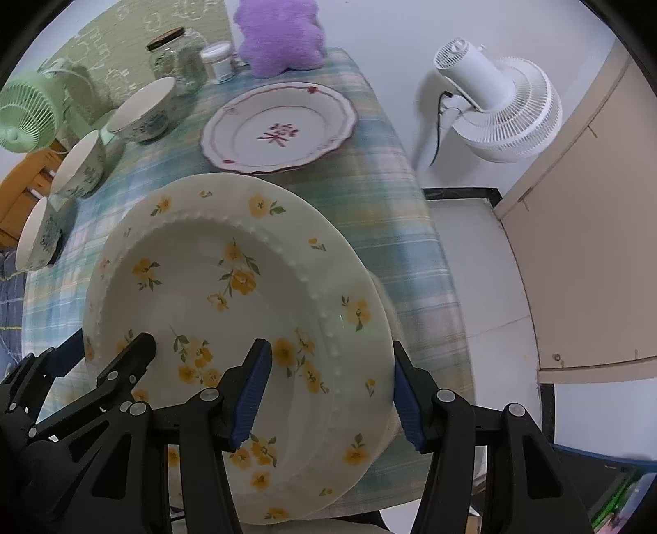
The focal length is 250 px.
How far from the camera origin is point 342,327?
10.1 centimetres

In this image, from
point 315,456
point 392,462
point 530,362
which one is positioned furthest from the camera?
point 530,362

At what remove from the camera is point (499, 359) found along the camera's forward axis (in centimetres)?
87.4

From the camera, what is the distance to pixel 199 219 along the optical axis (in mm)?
113

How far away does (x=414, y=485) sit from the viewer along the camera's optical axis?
0.159 m

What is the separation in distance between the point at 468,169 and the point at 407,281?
0.943m

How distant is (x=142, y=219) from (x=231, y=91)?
34.1cm

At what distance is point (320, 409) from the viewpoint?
10.2cm

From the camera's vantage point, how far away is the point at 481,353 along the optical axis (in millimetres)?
889

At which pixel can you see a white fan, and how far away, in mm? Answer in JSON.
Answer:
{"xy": [501, 107], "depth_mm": 319}

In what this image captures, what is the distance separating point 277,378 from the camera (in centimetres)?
12.1

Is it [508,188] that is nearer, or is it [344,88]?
[344,88]

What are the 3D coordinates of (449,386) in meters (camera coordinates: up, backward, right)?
(-0.090, -0.185, 0.105)

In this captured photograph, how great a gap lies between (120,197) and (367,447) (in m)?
0.396

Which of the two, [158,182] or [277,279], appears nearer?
[277,279]

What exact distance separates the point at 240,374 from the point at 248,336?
41mm

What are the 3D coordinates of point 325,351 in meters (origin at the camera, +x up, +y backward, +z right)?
(-0.030, -0.104, -0.001)

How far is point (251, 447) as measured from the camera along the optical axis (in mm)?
113
